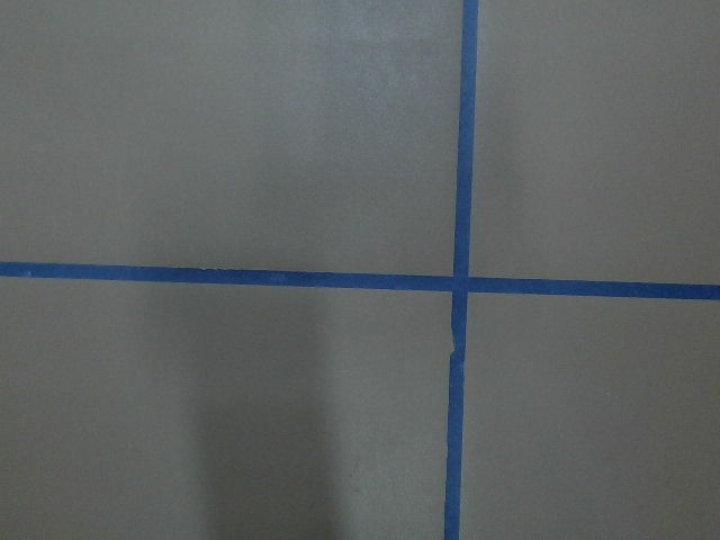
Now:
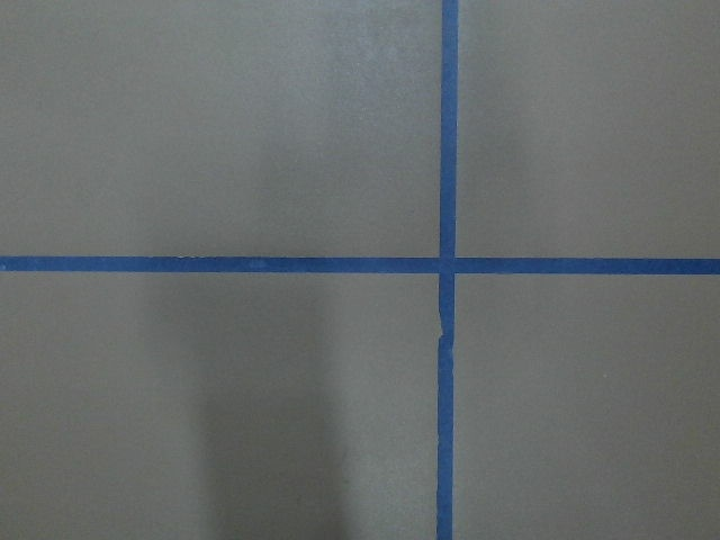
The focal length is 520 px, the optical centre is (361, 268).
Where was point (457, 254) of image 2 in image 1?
[470, 274]
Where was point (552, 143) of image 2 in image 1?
[563, 171]
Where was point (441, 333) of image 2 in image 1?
[453, 350]
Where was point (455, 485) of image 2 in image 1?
[462, 496]
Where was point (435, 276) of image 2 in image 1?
[449, 294]
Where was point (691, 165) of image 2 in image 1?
[694, 196]
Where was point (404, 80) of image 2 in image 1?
[424, 106]
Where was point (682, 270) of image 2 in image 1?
[684, 295]
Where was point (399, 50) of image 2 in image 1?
[420, 78]
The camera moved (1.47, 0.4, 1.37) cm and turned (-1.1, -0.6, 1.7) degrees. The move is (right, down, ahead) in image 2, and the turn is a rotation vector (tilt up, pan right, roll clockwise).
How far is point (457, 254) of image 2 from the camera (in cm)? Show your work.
In image 1: (470, 274)
Lens distortion: small
Without the rotation = (470, 274) rotated by (1.1, 0.6, -1.7) degrees = (476, 261)
Disparity in x = 476 - 457 = 19 px
Pixels from centre = 476 - 361 = 115 px
Depth = (focal length · move right - pixels from centre · move ahead) / disparity = (520 · 1.47 - 115 · 1.37) / 19 = (764.4 - 157.55) / 19 = 606.85 / 19 = 31.9 cm
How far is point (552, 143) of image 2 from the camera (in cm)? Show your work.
In image 1: (563, 171)
Lens distortion: small
Without the rotation = (563, 171) rotated by (1.1, 0.6, -1.7) degrees = (567, 154)
Disparity in x = 567 - 552 = 15 px
Pixels from centre = 567 - 361 = 206 px
Depth = (focal length · move right - pixels from centre · move ahead) / disparity = (520 · 1.47 - 206 · 1.37) / 15 = (764.4 - 282.22) / 15 = 482.18 / 15 = 32.1 cm
